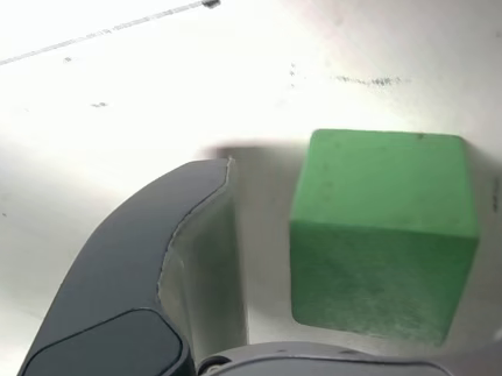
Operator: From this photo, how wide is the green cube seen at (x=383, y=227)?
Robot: That'd be about 0.039 meters.
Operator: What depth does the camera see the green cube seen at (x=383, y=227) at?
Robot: The green cube seen at (x=383, y=227) sits about 0.100 meters away.
